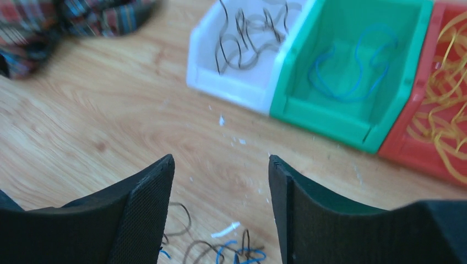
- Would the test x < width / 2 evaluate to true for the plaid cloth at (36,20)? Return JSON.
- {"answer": "yes"}
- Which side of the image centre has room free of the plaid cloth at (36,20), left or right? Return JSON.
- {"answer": "right"}
